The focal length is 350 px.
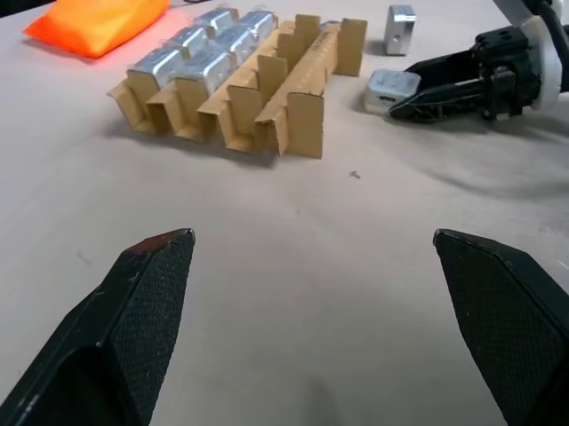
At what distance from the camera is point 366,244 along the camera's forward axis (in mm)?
194

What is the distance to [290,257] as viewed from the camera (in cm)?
19.0

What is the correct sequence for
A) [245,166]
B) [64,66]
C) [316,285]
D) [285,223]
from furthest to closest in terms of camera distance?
1. [64,66]
2. [245,166]
3. [285,223]
4. [316,285]

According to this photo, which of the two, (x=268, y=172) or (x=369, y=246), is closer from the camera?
(x=369, y=246)

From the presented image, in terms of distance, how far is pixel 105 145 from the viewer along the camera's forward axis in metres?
0.276

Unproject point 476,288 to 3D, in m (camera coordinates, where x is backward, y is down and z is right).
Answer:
(-0.081, 0.016, 0.044)

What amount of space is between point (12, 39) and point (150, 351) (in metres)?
0.556

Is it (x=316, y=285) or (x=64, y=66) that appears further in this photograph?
(x=64, y=66)

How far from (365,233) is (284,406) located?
0.099 m

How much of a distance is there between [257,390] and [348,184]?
0.450ft

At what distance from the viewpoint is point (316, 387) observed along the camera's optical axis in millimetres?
145

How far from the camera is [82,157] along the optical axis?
26.7 cm

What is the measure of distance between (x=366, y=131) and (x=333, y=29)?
0.121m

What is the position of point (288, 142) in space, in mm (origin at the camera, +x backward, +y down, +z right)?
(-248, -54, 2)

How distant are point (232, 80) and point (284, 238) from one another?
0.135 metres

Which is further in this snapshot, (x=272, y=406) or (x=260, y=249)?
(x=260, y=249)

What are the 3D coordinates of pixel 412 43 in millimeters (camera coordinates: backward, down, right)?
(-378, -191, 138)

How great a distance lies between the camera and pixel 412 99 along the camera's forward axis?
0.263 m

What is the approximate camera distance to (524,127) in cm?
26.4

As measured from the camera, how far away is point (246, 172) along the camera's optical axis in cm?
24.6

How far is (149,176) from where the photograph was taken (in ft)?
0.813

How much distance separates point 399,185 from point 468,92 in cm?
9.5

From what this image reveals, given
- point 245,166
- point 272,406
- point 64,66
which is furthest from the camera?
point 64,66
